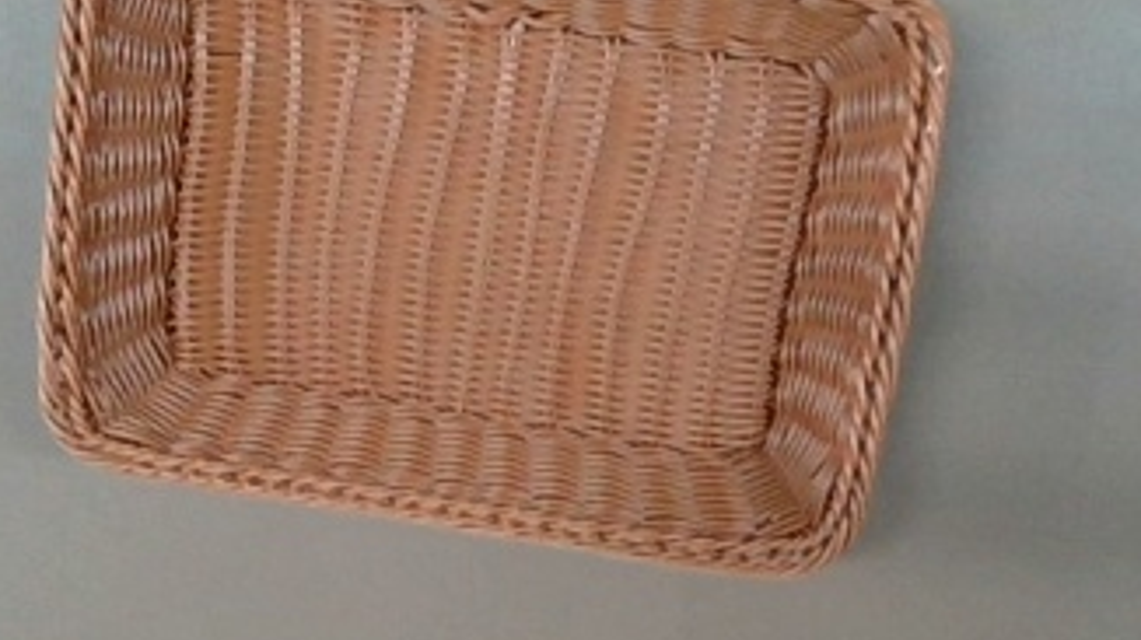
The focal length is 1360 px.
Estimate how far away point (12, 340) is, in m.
0.618
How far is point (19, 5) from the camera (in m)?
0.589
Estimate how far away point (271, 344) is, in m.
0.610
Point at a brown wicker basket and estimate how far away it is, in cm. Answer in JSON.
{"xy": [484, 218], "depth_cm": 59.6}
